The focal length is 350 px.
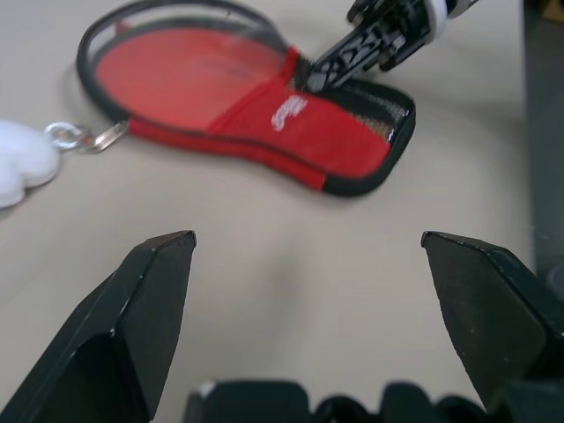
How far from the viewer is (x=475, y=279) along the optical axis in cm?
7.7

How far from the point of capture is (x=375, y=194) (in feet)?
0.816

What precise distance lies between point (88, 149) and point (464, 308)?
0.249 m

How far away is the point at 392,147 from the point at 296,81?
0.322ft

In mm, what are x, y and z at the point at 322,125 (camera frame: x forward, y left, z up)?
(259, -30, 65)

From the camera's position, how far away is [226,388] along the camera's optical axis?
53 millimetres

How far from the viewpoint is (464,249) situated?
82mm

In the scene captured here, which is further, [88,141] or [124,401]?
[88,141]

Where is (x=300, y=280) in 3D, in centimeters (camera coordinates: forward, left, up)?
(19.8, -1.0, -3.8)

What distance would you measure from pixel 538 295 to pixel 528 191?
10.06 inches

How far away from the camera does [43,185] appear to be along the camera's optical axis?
22.2 centimetres

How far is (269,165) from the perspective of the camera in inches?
9.59

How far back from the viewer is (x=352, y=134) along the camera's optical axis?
0.256 meters

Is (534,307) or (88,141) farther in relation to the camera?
(88,141)

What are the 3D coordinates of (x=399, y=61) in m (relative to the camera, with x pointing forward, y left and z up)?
(0.276, -0.094, 0.122)

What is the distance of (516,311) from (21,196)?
0.827 ft

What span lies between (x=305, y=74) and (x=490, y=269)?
24.8 centimetres

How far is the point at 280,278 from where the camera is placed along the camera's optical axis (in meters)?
0.197

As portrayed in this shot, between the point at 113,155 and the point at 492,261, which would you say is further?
the point at 113,155

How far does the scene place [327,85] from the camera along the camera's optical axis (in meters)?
0.286

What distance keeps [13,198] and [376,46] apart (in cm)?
26.9
